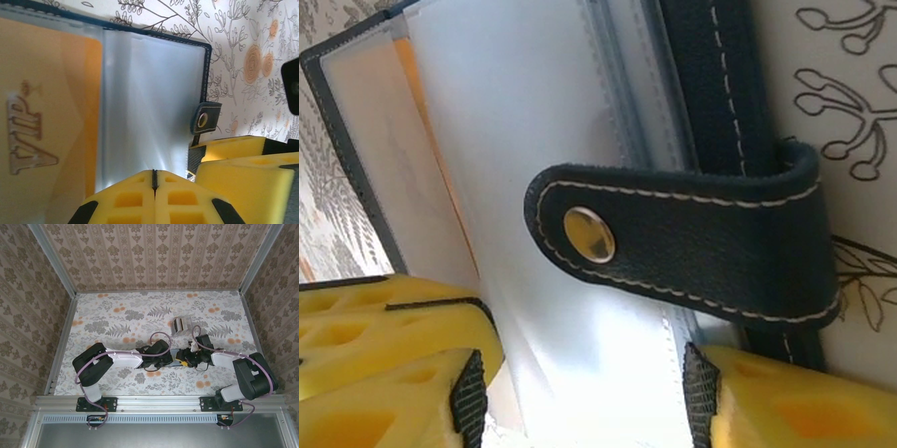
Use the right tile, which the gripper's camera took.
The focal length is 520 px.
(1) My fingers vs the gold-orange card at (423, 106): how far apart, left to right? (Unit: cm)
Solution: My estimate is 4.4 cm to the left.
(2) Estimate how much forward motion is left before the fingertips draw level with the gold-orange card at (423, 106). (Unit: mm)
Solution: Approximately 68 mm.
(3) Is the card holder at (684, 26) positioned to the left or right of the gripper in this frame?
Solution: Pretty sure it's right.
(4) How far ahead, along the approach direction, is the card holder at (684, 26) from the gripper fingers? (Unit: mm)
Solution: 7 mm along the approach axis.
